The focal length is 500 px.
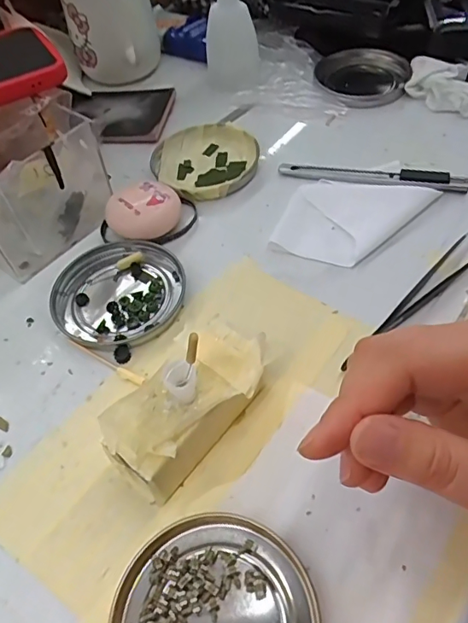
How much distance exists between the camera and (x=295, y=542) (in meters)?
0.21

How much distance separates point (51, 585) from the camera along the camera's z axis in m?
0.21

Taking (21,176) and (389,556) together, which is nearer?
(389,556)

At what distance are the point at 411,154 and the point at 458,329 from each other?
0.778 ft

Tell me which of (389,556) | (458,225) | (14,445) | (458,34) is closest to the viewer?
(389,556)

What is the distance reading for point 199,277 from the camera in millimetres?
310

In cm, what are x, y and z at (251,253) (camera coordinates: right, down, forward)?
(1.1, -3.7, 32.0)

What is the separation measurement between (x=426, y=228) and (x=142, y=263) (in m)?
0.18

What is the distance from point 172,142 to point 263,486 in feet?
0.89

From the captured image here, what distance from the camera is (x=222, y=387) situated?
22.6cm

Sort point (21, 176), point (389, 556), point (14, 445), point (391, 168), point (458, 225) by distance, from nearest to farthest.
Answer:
point (389, 556)
point (14, 445)
point (21, 176)
point (458, 225)
point (391, 168)

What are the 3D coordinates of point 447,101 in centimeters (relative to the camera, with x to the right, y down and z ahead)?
(16.4, -16.1, 38.4)

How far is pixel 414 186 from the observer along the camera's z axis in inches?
12.99

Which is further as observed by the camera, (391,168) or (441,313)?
(391,168)

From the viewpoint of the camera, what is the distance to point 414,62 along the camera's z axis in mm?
413

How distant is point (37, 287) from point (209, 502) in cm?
17.8

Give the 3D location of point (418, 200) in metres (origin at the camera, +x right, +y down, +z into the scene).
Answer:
(0.120, -0.072, 0.326)

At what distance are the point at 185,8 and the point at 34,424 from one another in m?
0.45

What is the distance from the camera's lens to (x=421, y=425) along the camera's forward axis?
6.35 inches

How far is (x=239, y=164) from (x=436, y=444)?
26.9cm

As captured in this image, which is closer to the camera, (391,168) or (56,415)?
(56,415)

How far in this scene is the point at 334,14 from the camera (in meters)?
0.41

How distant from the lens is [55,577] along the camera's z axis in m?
0.21
